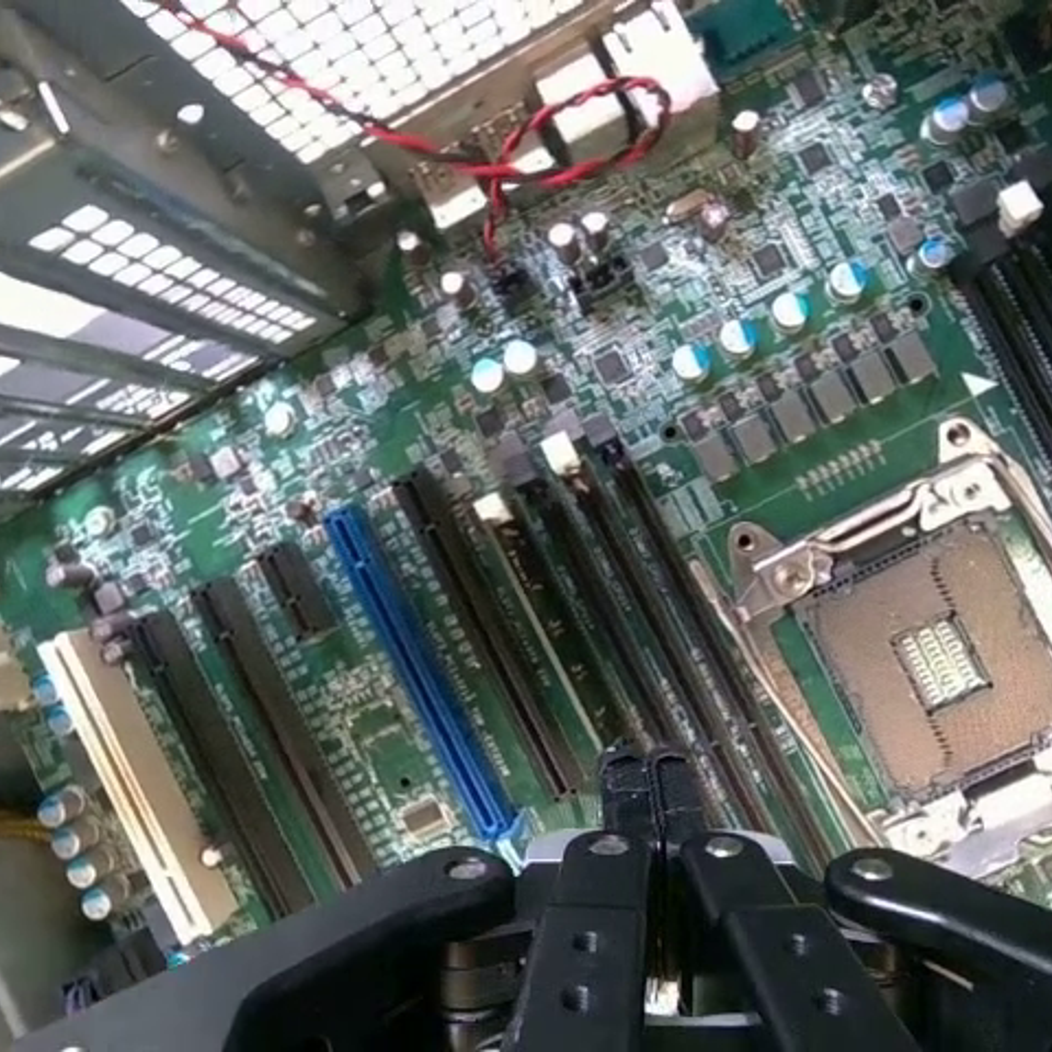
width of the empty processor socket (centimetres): 5
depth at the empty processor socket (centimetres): 21
